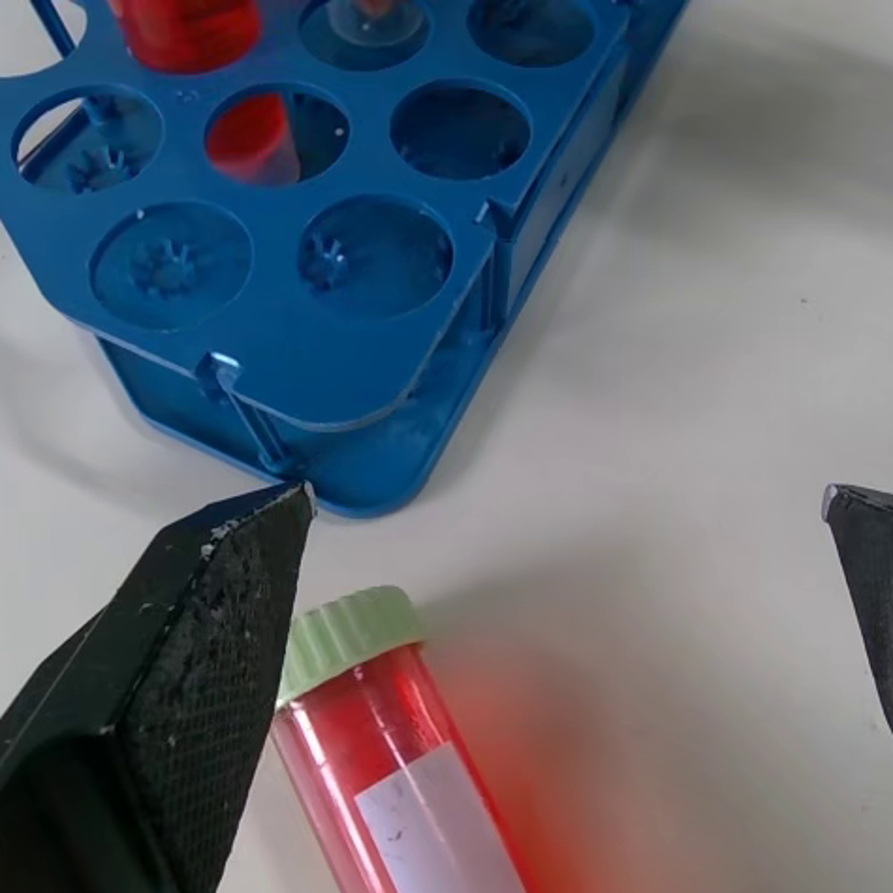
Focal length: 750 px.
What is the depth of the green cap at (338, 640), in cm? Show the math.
True span ≈ 1.2 cm
Opposite edges: (323, 607), (350, 667)
Span in the image = √((350 − 323)² + (667 − 607)²) = 66 px
Depth = focal length × true span / span in the image = 750 × 1.2 / 66 = 13.6 cm
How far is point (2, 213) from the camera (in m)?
0.134
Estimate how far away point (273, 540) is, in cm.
8.7
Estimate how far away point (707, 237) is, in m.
0.196
